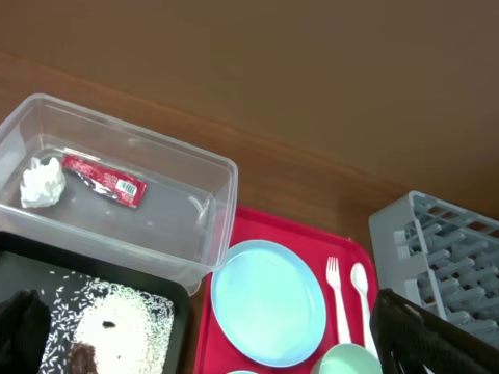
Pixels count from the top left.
Left or right: which way must the jaws travel to line up with the plate located at (266,294)?
Answer: right
How far is the white tissue located at (42,185) from the end effector fingertips? I need it in centimeters. Digits only.
Answer: 42.3
Quick check: fingertips to the plate located at (266,294), along the approach axis, how far? I need it in centimeters. Digits only.
Answer: 31.8
